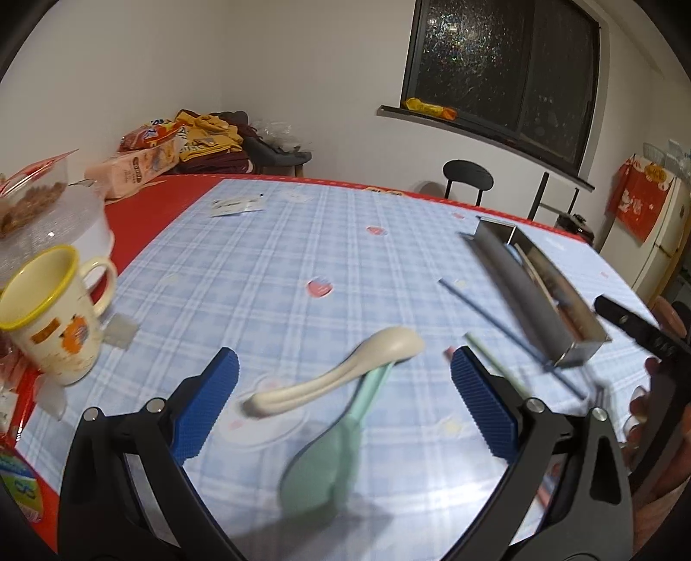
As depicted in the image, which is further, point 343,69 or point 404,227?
point 343,69

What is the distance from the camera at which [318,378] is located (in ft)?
0.586

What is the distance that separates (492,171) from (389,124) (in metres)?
0.615

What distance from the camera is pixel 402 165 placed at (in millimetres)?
1214

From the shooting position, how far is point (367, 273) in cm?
29.7

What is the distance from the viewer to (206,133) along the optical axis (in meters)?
0.725

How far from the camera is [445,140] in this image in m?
1.127

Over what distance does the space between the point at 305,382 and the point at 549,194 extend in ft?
5.891

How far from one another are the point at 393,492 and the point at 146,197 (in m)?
0.602

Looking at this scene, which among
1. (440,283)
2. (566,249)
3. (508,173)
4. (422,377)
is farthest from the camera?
(508,173)

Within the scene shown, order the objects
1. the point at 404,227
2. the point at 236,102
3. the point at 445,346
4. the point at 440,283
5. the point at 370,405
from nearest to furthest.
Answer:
1. the point at 370,405
2. the point at 445,346
3. the point at 440,283
4. the point at 404,227
5. the point at 236,102

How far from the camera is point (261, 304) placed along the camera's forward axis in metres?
0.237

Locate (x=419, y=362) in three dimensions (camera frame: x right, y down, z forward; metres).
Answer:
(0.062, 0.071, 0.207)

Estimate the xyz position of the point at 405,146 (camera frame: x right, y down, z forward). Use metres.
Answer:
(0.291, -0.628, 1.156)

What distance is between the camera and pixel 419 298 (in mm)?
275

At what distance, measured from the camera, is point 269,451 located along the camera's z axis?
5.27 inches

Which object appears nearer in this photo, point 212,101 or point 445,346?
point 445,346

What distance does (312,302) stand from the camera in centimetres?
24.9

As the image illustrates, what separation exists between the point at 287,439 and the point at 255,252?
0.219 meters

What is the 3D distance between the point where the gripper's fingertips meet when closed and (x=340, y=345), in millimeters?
85

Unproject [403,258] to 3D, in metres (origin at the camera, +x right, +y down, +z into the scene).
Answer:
(0.074, -0.023, 0.335)

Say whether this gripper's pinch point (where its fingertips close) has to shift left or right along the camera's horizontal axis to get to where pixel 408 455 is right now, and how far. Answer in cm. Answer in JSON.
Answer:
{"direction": "right", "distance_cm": 4.1}

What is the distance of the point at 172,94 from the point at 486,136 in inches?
55.62

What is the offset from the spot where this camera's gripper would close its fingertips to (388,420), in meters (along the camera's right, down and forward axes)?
(0.030, 0.064, 0.032)

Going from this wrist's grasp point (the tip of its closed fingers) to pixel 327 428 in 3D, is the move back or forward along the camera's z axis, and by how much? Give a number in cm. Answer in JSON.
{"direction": "forward", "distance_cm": 2.3}

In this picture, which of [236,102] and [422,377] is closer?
[422,377]

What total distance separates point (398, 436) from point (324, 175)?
1.245 m
